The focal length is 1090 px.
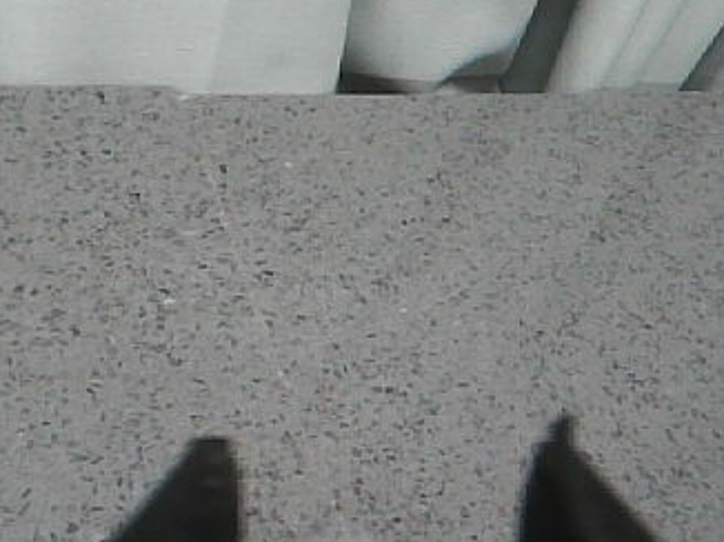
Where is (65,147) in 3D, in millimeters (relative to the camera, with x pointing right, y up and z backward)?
(-92, 38, -340)

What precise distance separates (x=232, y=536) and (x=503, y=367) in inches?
8.66

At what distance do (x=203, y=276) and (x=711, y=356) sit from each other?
17.3 cm

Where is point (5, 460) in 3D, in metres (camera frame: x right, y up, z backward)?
(-0.085, -0.045, -0.268)

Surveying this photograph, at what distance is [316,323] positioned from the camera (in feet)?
1.067

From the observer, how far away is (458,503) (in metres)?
0.300

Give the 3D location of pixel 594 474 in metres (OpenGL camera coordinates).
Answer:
(0.027, -0.023, -0.127)

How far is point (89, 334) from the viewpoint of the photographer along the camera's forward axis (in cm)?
29.9

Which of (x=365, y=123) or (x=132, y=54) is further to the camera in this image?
(x=365, y=123)

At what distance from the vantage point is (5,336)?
0.290 metres

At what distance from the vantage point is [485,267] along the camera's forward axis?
0.364m

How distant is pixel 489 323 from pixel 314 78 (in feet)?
0.376

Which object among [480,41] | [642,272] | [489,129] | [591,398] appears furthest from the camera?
[480,41]

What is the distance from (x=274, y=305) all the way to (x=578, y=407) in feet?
0.321

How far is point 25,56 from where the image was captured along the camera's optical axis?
34.1 centimetres

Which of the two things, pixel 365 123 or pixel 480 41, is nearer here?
pixel 365 123

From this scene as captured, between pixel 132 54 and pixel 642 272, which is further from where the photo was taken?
pixel 642 272

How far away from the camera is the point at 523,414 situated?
0.327 m

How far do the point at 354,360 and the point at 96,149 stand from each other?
0.347 feet

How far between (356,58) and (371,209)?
102 millimetres

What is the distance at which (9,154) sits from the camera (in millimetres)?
332

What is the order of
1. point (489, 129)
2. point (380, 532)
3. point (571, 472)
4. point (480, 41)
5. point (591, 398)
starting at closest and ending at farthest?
point (571, 472)
point (380, 532)
point (591, 398)
point (489, 129)
point (480, 41)

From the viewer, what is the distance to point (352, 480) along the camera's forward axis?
0.965 ft
